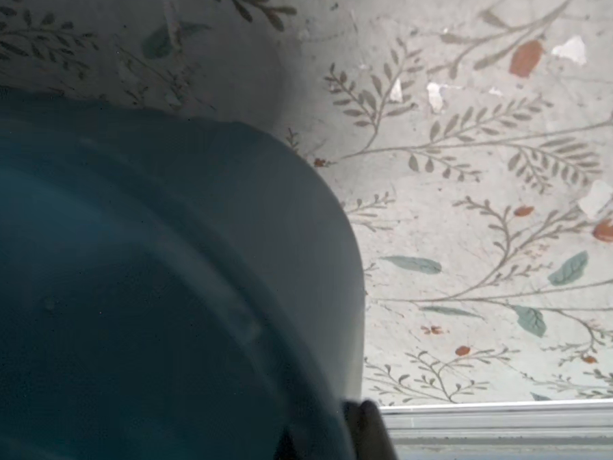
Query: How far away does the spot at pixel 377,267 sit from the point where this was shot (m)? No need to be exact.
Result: 0.20m
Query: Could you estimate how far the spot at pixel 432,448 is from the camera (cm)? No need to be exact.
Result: 38cm
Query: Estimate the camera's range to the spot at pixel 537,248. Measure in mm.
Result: 176mm
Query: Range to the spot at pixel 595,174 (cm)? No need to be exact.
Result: 14cm
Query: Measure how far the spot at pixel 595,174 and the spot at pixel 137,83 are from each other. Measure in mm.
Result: 148mm
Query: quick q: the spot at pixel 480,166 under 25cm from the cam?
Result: yes
